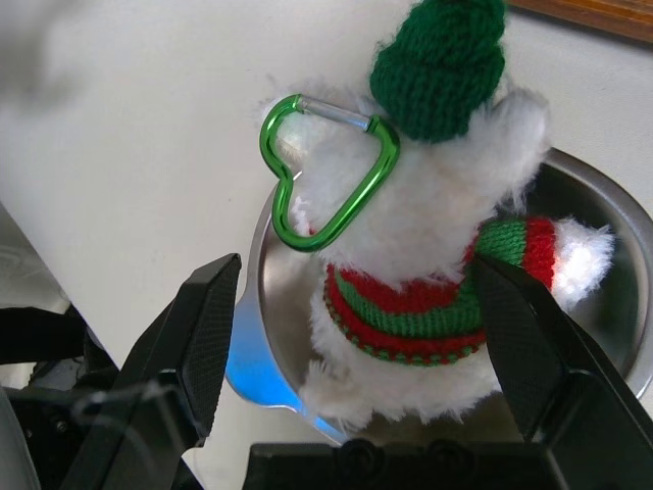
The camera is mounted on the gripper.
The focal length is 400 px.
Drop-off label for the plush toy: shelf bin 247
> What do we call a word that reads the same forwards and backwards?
It is called a palindrome.
> Need to know if the spot at pixel (x=468, y=462) is further from the camera than the toy near (x=429, y=276). (Y/N)
N
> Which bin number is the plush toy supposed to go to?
Bin 247
> I'd like to know the distance between the toy near (x=429, y=276) and the glossy green heart-shaped carabiner near (x=323, y=174). A rough figure will do.
4cm
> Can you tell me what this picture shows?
A fluffy white stuffed toy in knitted clothes lies in a metal bowl with a green carabiner on top of it, while black gripper jaws reach in from below.
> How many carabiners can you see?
There is one carabiner.
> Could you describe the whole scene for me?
A shiny metal bowl sits on a pale surface, holding a fluffy white plush toy dressed in knitwear, with a carabiner resting on it. Dark gripper jaws come in from the bottom of the view, one of them overlapping the toy. A strip of brown, wood-like material shows in the top right corner.
> Give me the range from the camera to the spot at pixel (x=96, y=97). A rough figure will do.
33cm
> Distance of the spot at pixel (x=471, y=393) from the lens? A rough figure will do.
12cm
